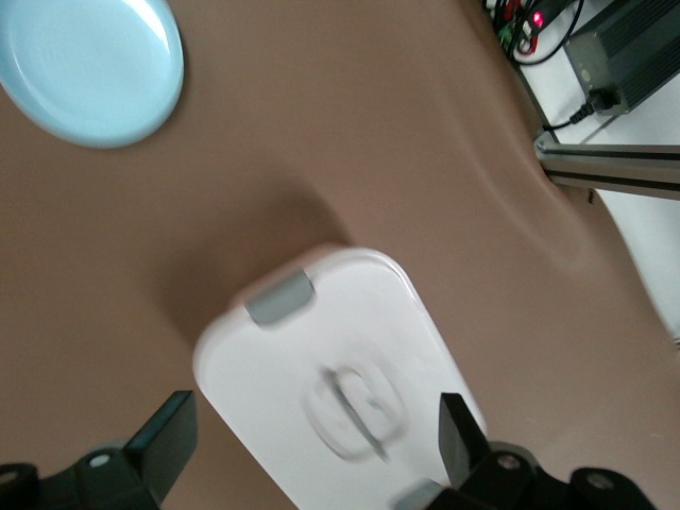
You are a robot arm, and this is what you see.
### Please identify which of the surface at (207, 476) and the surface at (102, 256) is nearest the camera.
the surface at (102, 256)

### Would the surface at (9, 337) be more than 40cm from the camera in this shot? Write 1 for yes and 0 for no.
1

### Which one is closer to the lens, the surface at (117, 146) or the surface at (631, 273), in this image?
the surface at (117, 146)

